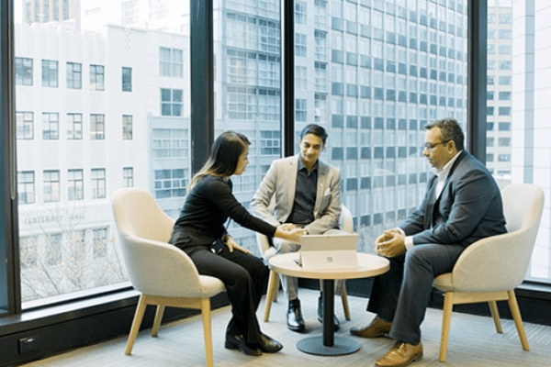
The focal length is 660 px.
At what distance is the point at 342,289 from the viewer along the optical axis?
13.4 ft

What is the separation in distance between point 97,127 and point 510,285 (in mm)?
2436

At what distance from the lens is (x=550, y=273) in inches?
161

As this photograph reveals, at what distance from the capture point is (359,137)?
4.81 metres

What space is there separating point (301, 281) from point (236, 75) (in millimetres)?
1627

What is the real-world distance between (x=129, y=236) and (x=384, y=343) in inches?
59.5

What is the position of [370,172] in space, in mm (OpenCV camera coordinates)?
(690, -83, 4777)

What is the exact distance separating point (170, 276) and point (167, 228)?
0.57m

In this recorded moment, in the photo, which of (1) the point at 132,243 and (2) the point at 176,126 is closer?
(1) the point at 132,243

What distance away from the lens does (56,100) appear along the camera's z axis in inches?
141

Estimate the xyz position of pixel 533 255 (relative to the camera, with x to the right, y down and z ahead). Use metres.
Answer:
(1.62, 0.45, 4.15)

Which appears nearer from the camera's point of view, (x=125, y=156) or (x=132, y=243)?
(x=132, y=243)

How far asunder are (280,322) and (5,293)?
1626mm

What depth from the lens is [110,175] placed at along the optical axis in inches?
153

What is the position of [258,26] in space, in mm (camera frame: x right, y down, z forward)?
(-124, -1150, 4809)

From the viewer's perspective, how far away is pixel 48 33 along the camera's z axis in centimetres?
352

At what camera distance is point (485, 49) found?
167 inches

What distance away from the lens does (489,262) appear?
131 inches

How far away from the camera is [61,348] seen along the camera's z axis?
11.4ft

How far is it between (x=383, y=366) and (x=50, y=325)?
171cm
